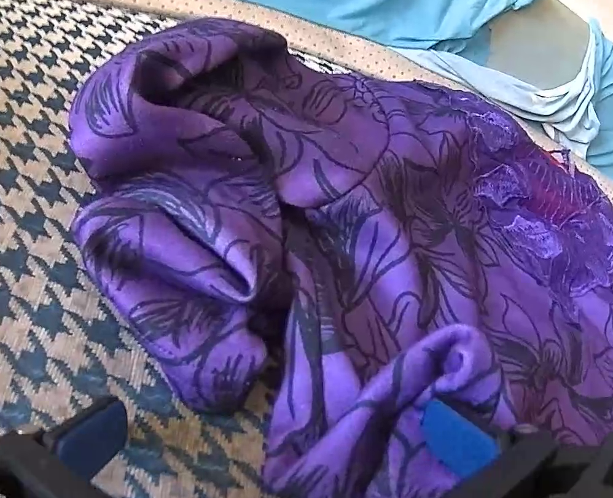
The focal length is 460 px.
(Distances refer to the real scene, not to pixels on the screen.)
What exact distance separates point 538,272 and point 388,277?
147mm

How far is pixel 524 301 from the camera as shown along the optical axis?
10.70 inches

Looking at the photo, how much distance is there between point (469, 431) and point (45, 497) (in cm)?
9.7

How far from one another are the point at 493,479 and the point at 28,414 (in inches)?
5.68

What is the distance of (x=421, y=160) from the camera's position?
260 mm

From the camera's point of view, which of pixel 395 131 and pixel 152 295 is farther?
pixel 395 131

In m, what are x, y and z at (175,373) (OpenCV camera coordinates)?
(-0.046, 0.043, 0.150)

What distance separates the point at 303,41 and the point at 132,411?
336 millimetres

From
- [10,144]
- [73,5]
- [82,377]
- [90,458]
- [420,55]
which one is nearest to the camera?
[90,458]

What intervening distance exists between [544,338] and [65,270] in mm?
260

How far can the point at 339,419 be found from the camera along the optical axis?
152 millimetres

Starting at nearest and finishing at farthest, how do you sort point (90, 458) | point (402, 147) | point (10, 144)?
point (90, 458)
point (10, 144)
point (402, 147)

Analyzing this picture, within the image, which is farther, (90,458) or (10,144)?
(10,144)

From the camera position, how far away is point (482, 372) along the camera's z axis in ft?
0.435

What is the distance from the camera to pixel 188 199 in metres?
0.176

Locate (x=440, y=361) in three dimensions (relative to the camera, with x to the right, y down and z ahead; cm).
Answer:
(4.4, 3.6, 14.1)

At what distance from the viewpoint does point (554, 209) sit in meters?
0.348

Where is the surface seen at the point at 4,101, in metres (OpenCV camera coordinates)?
(-0.174, -0.092, 0.216)

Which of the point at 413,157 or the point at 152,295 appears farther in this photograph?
the point at 413,157

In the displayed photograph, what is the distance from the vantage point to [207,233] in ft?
0.550

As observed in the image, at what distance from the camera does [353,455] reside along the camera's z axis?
0.143m

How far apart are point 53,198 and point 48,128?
54 mm

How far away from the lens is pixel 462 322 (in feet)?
0.722
